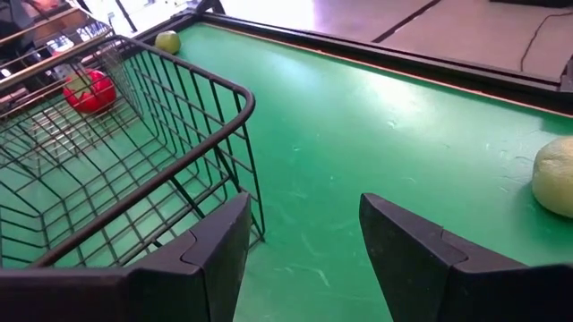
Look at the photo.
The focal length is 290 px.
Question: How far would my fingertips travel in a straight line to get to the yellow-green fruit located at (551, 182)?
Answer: 176 millimeters.

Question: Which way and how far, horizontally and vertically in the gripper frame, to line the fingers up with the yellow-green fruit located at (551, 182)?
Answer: 159 millimeters to the right / 22 millimeters down.

